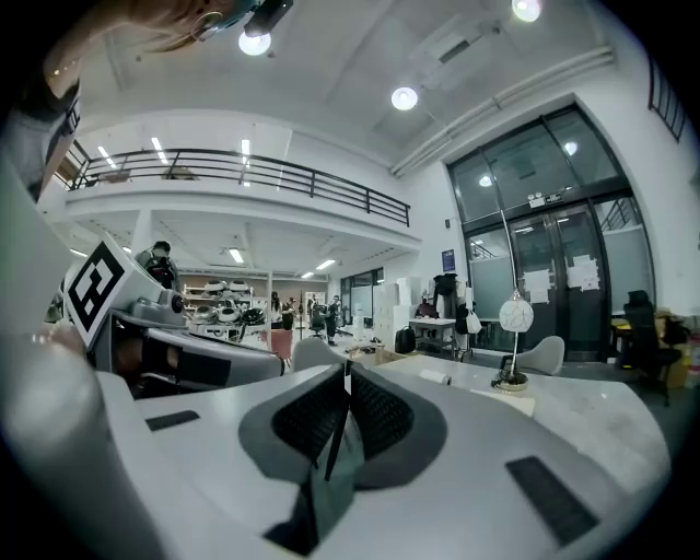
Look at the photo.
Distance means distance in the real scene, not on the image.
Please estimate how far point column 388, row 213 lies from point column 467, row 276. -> approximately 2.20 meters
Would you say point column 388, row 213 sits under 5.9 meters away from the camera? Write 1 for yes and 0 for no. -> 1
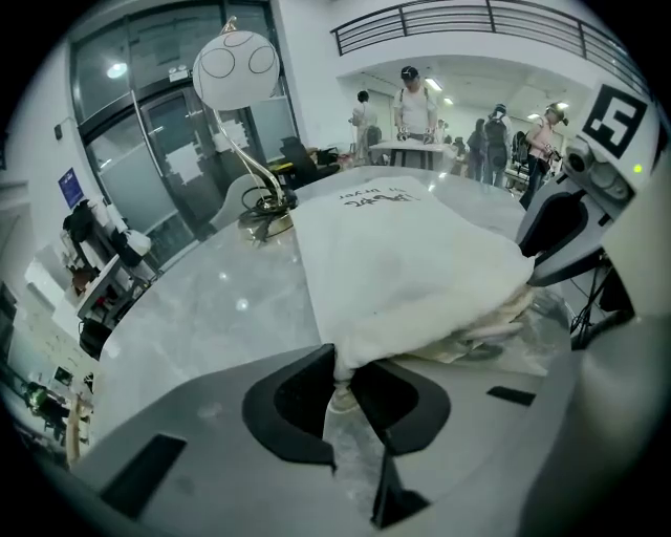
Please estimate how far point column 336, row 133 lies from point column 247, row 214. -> approximately 3.77 meters
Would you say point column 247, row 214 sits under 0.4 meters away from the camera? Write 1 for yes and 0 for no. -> 1
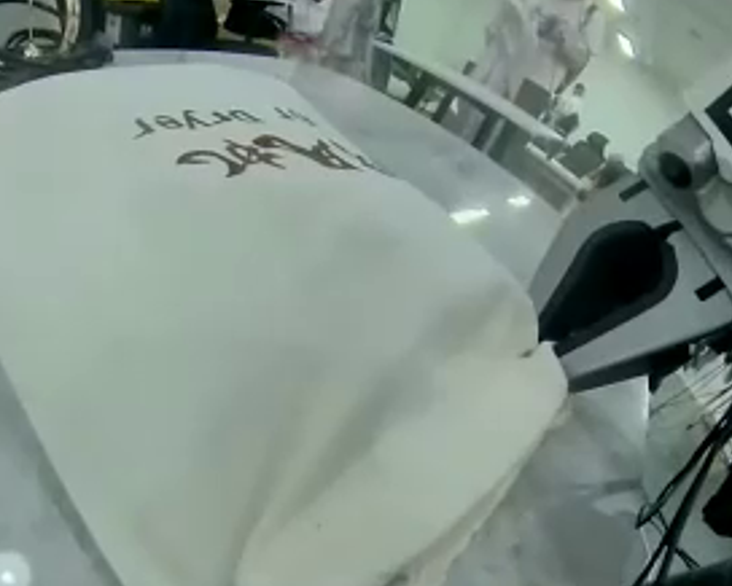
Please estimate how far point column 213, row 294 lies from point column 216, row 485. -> approximately 0.05 meters
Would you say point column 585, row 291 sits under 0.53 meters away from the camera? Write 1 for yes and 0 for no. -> 1
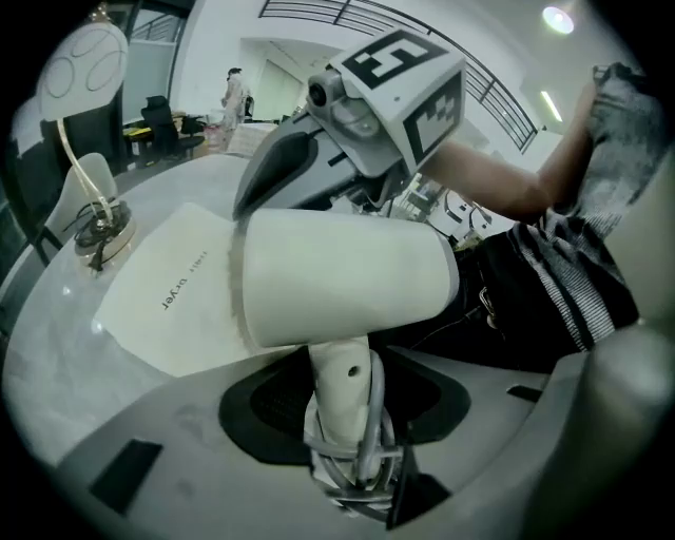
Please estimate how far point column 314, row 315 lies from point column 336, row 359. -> approximately 0.03 meters
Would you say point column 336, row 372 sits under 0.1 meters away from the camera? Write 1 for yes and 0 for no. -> 1
